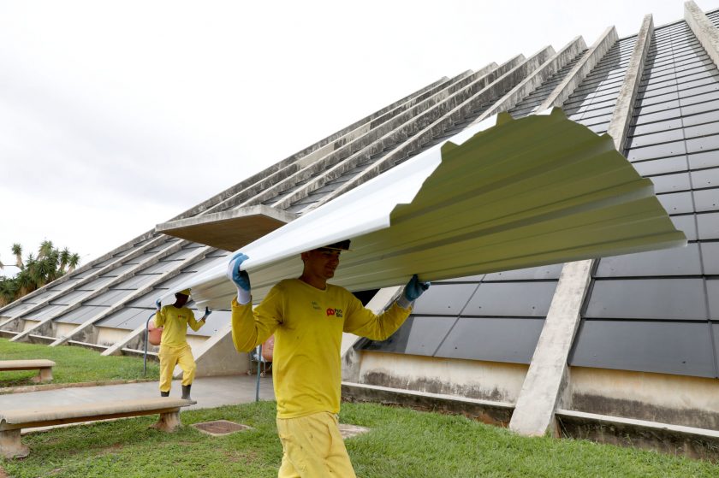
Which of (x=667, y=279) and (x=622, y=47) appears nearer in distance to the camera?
(x=667, y=279)

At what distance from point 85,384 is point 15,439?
390 cm

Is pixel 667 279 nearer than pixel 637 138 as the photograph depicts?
Yes

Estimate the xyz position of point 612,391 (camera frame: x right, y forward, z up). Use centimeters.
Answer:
(306, 549, -185)

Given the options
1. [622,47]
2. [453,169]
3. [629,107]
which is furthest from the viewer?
[622,47]

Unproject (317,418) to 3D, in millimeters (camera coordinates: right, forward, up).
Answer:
(-251, 2680, -1063)

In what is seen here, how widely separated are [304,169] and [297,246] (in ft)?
61.2

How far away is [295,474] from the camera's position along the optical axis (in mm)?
2605

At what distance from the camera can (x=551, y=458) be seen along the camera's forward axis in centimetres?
436

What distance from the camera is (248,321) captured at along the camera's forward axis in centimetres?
257

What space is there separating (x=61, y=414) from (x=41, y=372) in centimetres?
505

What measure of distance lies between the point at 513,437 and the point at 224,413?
4.00m

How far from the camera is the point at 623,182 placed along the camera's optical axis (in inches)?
96.1

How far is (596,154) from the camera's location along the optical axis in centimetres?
224

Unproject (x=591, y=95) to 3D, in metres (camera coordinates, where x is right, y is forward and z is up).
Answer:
(8.45, 16.48, 5.23)

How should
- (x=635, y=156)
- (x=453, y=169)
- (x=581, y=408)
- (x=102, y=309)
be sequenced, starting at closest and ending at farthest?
(x=453, y=169) → (x=581, y=408) → (x=635, y=156) → (x=102, y=309)

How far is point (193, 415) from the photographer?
6543 millimetres

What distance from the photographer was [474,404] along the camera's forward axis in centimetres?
598

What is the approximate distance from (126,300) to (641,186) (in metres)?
15.8

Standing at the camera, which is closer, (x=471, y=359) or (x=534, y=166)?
(x=534, y=166)

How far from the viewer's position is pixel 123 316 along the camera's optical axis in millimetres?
14148

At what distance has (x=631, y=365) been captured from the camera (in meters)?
5.44

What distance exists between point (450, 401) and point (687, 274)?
377cm
